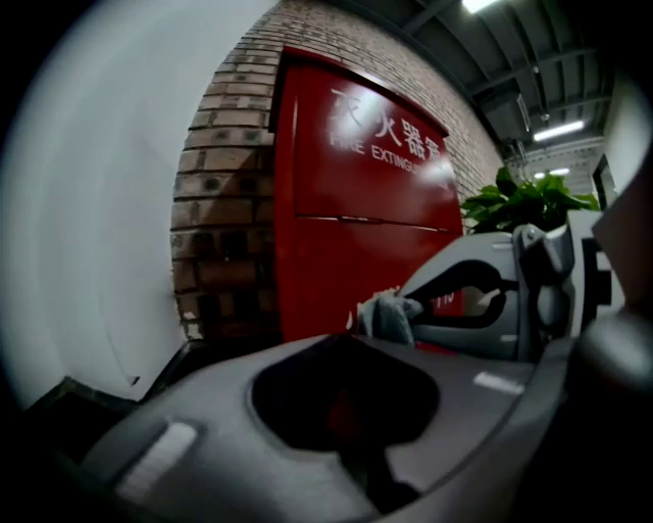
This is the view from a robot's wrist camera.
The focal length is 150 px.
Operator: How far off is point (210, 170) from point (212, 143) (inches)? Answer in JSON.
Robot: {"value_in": 2.7}
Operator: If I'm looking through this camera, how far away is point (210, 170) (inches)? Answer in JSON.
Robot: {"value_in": 9.4}
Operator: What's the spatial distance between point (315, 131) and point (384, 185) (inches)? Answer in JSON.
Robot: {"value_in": 3.6}
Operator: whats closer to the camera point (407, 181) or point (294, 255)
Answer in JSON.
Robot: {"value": "point (294, 255)"}
